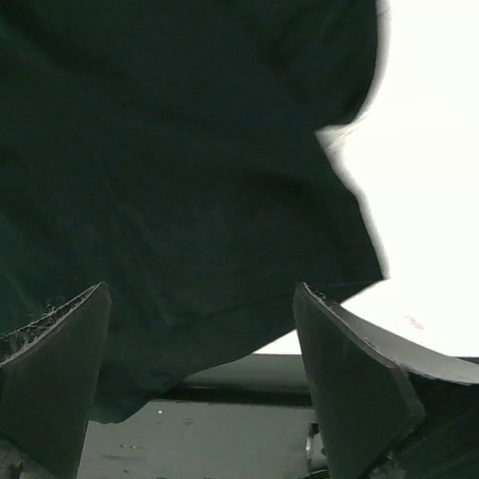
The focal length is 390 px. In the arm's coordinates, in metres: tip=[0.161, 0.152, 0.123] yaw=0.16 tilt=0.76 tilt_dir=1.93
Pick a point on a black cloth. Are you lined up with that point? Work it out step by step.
Black cloth: pixel (80, 144)
Where the gripper would land if lowered straight down: (233, 251)
Gap right in the image: about -0.100 m
Gap up in the image: about 0.071 m
Image right, in the arm's axes = (cos(yaw), sin(yaw)) = (cos(0.16), sin(0.16)) = (0.987, 0.159)
Image up, in the arm's axes = (-sin(yaw), cos(yaw)) = (-0.159, 0.987)
Move = gap right * image right + gap up * image up = -0.100 * (0.987, 0.159) + 0.071 * (-0.159, 0.987) = (-0.110, 0.054) m
Target = tip + move = (0.161, 0.152) + (-0.110, 0.054) = (0.051, 0.206) m
Distance to move = sqrt((-0.110)^2 + 0.054^2) = 0.123 m
Lined up (within 0.02 m)? 0.123 >= 0.02, so no
